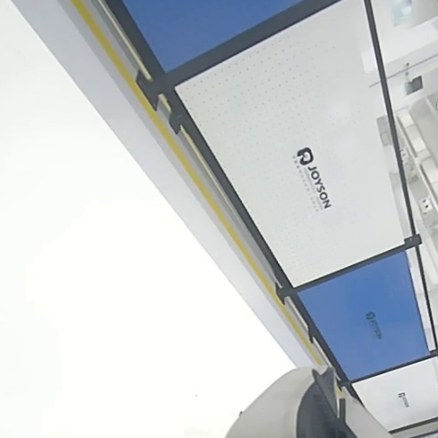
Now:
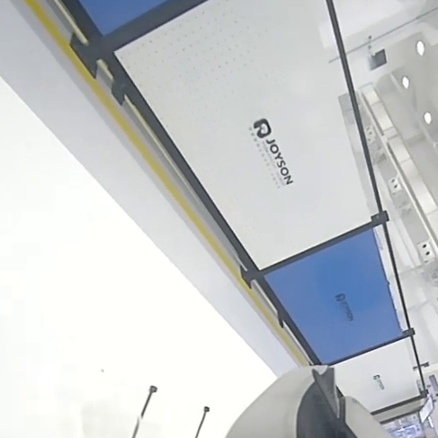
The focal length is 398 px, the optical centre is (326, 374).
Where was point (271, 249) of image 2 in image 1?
[305, 268]
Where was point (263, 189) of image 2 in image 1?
[303, 212]
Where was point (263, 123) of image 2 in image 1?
[306, 152]
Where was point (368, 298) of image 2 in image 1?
[397, 316]
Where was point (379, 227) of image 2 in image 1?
[411, 250]
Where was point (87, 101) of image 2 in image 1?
[148, 131]
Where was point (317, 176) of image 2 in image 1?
[354, 200]
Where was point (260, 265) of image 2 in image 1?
[294, 283]
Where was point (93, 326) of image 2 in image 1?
[182, 351]
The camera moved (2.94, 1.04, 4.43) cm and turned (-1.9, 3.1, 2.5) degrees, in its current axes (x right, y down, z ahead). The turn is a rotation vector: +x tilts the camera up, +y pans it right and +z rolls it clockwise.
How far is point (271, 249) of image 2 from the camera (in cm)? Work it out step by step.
In image 1: (305, 268)
Lens distortion: small
Corrected for the turn = (305, 268) rotated by (1.9, -3.1, -2.5) degrees = (278, 255)
Parallax in x = 278 − 271 = 7 px, too small to triangulate
Estimated depth ≈ 184.2 cm
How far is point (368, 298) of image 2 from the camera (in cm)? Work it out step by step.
In image 1: (397, 316)
Lens distortion: small
Corrected for the turn = (397, 316) rotated by (1.9, -3.1, -2.5) degrees = (372, 300)
Parallax in x = 372 − 368 = 4 px, too small to triangulate
Estimated depth ≈ 221.7 cm
